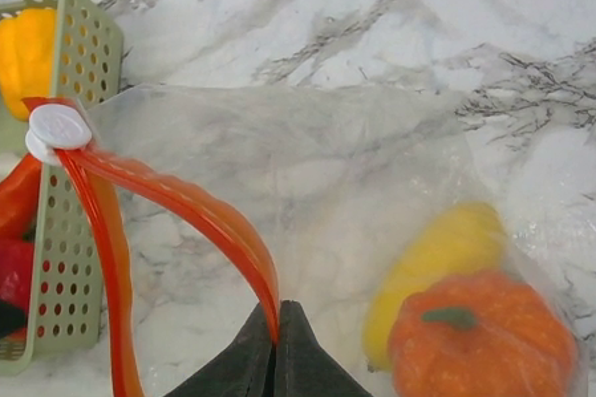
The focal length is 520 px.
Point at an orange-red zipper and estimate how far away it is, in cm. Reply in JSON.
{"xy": [193, 210], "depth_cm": 13.9}
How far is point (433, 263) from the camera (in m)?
0.306
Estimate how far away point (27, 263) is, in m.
0.365
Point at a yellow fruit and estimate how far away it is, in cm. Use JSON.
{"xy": [438, 256], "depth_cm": 30.9}
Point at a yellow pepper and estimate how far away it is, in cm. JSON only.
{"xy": [23, 47], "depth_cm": 37.8}
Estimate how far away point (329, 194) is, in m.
0.380
